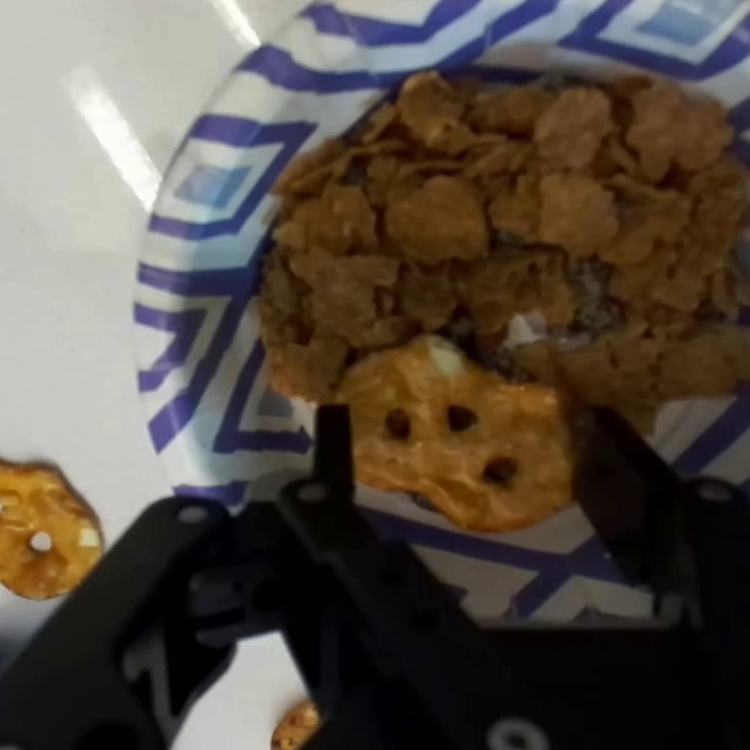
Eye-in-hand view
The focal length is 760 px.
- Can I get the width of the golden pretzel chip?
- 3.4 cm
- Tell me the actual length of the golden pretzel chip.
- 5.4 cm
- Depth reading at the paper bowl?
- 14.5 cm
